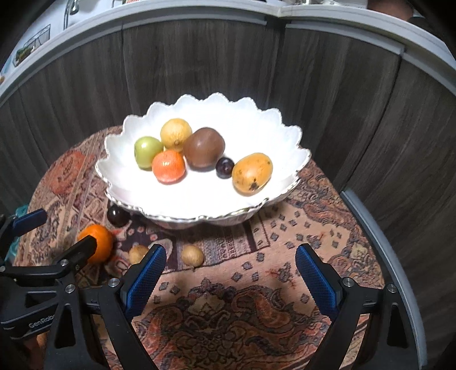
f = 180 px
To nest the dark plum at (117, 215) onto the mango at (252, 173), which horizontal direction must the dark plum at (117, 215) move as the camera sees it: right or left? right
Want the dark plum at (117, 215) closer to the image centre? Push it from which side, left or right? left
